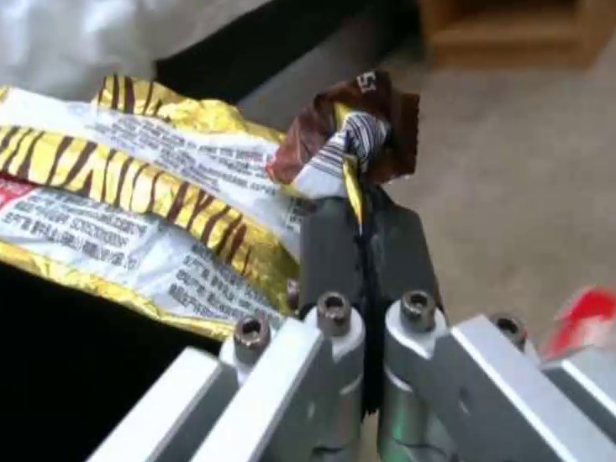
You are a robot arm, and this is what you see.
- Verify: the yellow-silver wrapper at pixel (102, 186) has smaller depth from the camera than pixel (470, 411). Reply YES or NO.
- NO
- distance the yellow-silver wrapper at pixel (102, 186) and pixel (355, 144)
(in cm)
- 10.4 cm
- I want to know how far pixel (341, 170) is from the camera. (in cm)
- 13.2 cm
